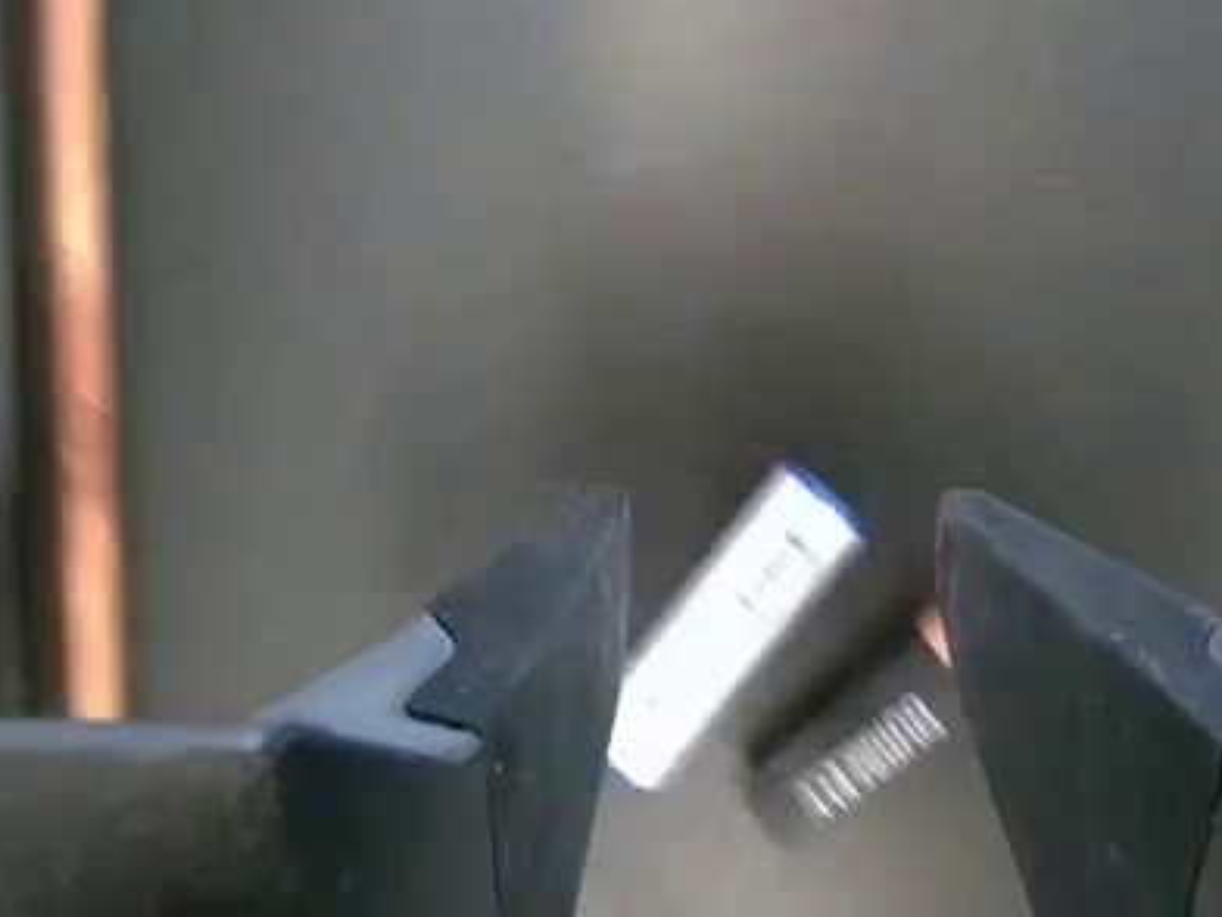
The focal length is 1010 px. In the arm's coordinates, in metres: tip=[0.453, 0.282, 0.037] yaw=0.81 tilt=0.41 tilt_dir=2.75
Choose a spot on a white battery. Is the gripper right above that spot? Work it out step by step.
White battery: pixel (787, 547)
Where the gripper would land: (802, 513)
Error right in the image ≈ -0.002 m
Error up in the image ≈ -0.005 m
Image right, in the arm's axes = (cos(yaw), sin(yaw)) = (cos(0.81), sin(0.81)) = (0.689, 0.724)
Image up, in the arm's axes = (-sin(yaw), cos(yaw)) = (-0.724, 0.689)
Move = error right × image right + error up × image up = -0.002 × (0.689, 0.724) + (-0.005) × (-0.724, 0.689) = (0.002, -0.005) m
Goal = tip + move = (0.453, 0.282) + (0.002, -0.005) = (0.455, 0.277) m
Length of the move = √(0.002² + (-0.005)²) = 0.005 m
Lined up (within 0.02 m)? 0.005 < 0.02, so yes
